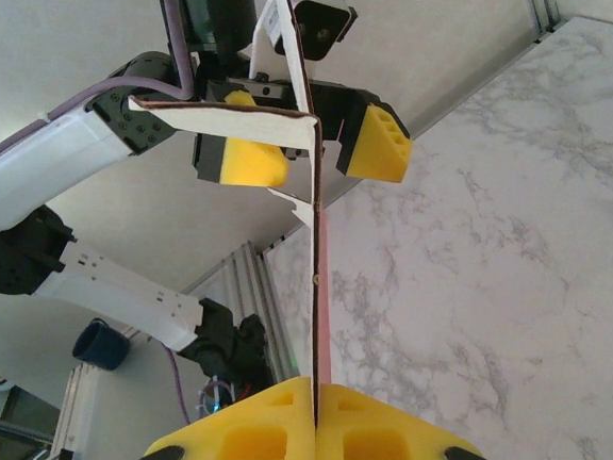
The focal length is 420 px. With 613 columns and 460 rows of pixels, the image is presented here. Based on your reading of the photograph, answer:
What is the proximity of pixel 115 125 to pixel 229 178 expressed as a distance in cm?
17.4

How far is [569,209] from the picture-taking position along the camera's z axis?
51.4cm

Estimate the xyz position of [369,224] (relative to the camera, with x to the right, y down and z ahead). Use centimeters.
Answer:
(10.9, -1.0, 72.0)

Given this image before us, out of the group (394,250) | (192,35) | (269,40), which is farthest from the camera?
(394,250)

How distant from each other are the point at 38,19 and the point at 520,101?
740 millimetres

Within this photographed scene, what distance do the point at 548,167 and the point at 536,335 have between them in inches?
9.83

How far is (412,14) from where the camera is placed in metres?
0.735

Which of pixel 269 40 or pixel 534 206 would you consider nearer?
pixel 269 40

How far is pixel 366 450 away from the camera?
7.1 centimetres

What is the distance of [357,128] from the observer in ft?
1.067

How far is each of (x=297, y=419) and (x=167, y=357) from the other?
0.848 metres

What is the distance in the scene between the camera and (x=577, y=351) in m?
0.416

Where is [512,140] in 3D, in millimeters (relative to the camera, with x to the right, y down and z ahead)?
(318, -139, 641)

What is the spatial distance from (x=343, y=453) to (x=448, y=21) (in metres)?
0.845

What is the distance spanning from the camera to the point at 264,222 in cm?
89.6

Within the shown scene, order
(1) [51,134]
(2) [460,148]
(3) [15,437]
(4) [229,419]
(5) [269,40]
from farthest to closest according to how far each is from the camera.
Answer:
(3) [15,437] → (2) [460,148] → (1) [51,134] → (5) [269,40] → (4) [229,419]

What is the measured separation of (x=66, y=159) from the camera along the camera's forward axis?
378 mm

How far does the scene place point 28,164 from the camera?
14.97 inches

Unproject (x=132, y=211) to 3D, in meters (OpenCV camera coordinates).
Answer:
(-0.334, -0.035, 0.808)

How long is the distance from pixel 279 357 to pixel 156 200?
385 mm

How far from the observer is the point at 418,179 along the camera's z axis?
0.715m

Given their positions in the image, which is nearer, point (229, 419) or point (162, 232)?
point (229, 419)
